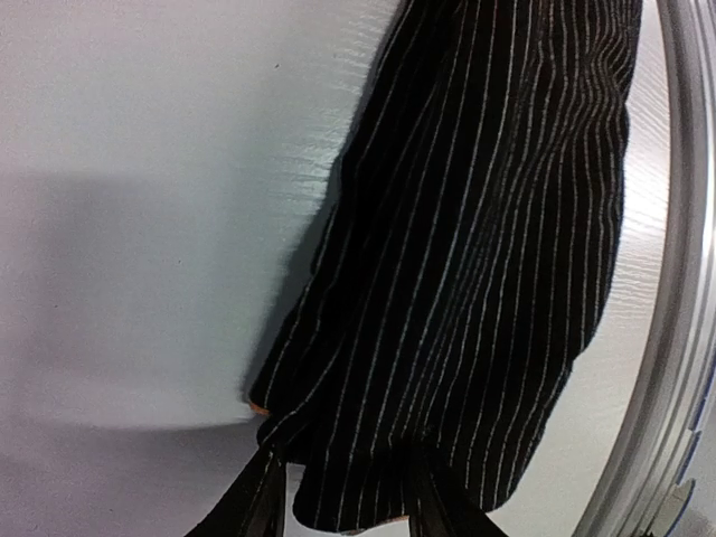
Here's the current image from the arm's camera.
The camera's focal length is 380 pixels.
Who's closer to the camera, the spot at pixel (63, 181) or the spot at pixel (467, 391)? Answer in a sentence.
The spot at pixel (63, 181) sits closer.

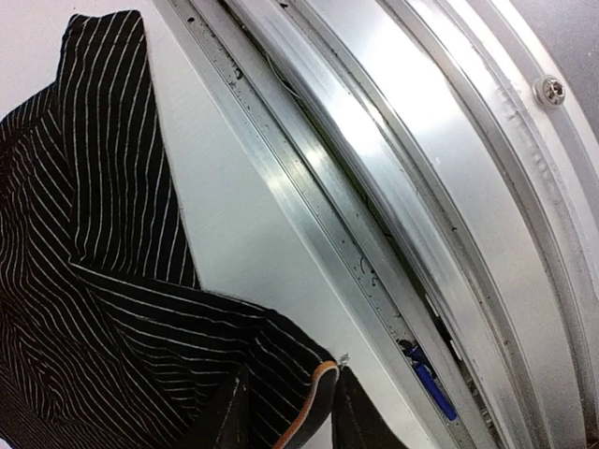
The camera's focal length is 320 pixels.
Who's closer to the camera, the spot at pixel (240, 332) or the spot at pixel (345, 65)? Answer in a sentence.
The spot at pixel (345, 65) sits closer.

